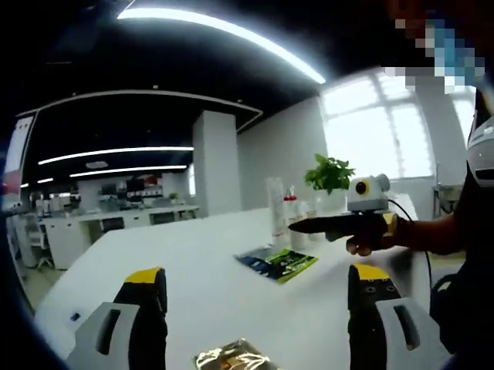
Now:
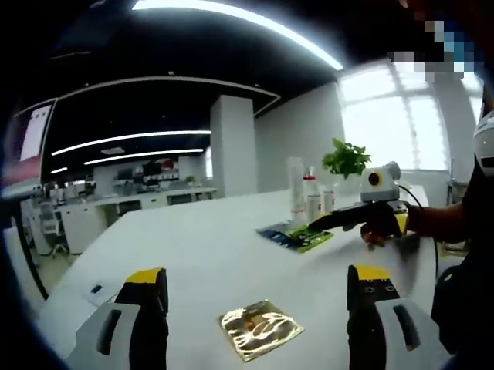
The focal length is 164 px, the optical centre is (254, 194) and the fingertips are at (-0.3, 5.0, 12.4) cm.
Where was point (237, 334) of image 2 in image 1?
out of view
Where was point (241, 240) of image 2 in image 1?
[219, 268]
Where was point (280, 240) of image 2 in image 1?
[260, 269]
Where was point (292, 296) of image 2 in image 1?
[270, 331]
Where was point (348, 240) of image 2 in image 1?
[334, 263]
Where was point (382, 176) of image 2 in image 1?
[369, 184]
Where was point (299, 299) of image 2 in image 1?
[279, 337]
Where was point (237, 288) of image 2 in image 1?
[213, 325]
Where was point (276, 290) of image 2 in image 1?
[254, 325]
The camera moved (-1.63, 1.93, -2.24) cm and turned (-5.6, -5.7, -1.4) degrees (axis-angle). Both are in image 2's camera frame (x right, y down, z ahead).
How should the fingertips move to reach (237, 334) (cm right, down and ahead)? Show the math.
Same point in image 1: out of view, so can't triangulate
Depth by eye ≈ 10.9 cm
Right of the camera ≈ -1.6 cm
Down from the camera ≈ 12.9 cm
Offset = (right, down, depth) − fingertips = (-1.6, 12.9, 10.9) − (-0.3, 5.0, 12.4) = (-1.3, 7.9, -1.5) cm
Between the fingers? no
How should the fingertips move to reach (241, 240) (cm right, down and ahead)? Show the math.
Same point in image 1: (219, 268)
Lens distortion: small
Without the rotation = (219, 268) rotated by (5.6, 5.7, 1.4) degrees = (235, 248)
Disparity in y = 248 − 240 = 8 px, too small to triangulate
Depth by eye ≈ 35.6 cm
Right of the camera ≈ -3.0 cm
Down from the camera ≈ 10.5 cm
Offset = (right, down, depth) − fingertips = (-3.0, 10.5, 35.6) − (-0.3, 5.0, 12.4) = (-2.7, 5.5, 23.2) cm
Between the fingers? no
